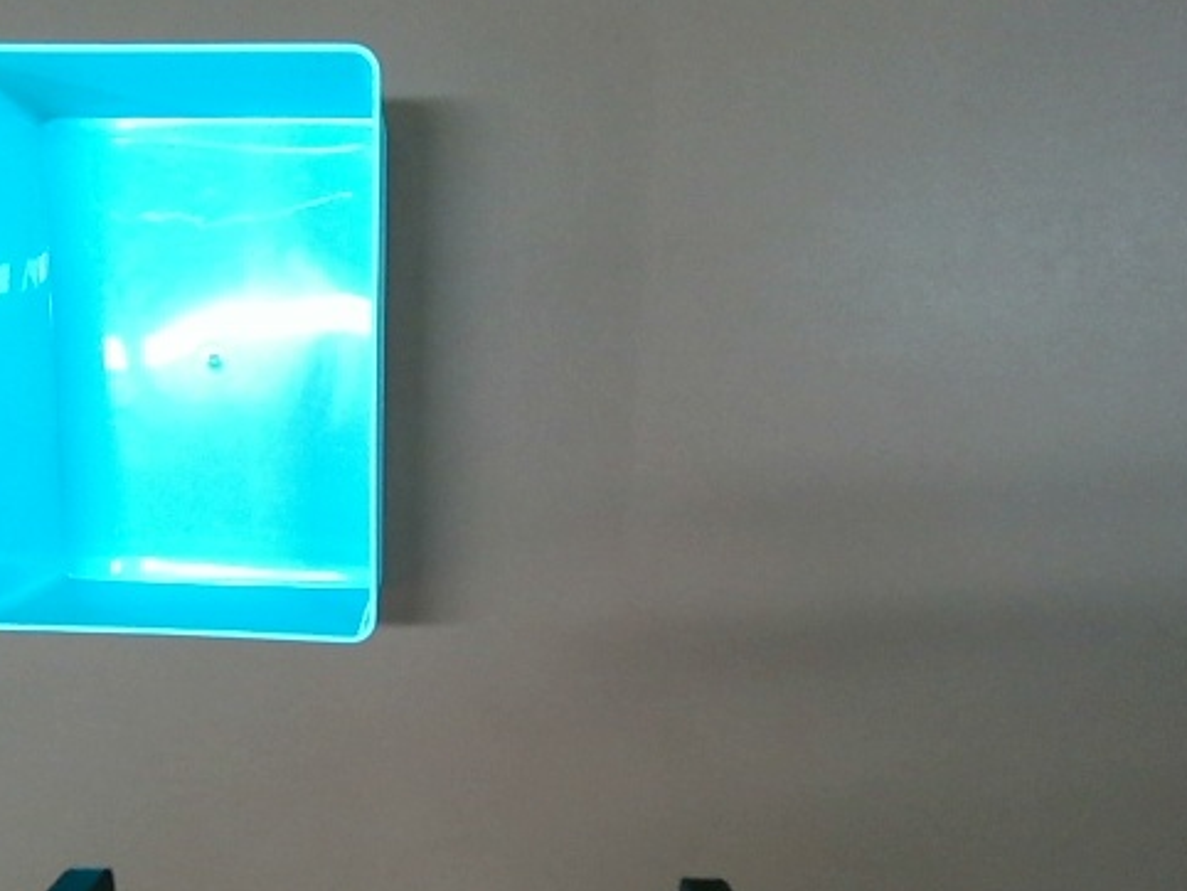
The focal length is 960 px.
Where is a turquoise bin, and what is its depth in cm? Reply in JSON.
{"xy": [163, 210], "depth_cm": 60.9}
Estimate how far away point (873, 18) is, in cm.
56.9
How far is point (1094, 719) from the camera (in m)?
0.64
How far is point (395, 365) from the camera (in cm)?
61.9
